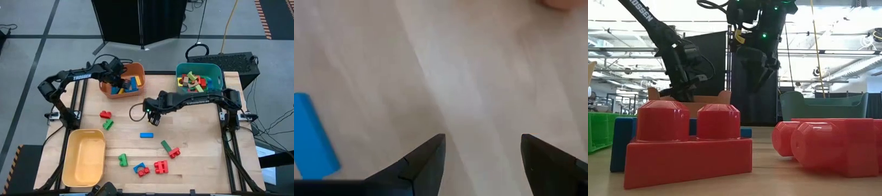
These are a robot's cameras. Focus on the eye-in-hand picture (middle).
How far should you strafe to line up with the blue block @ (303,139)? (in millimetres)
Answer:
Around 149 mm to the left.
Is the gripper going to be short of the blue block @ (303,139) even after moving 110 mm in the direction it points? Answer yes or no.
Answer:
No
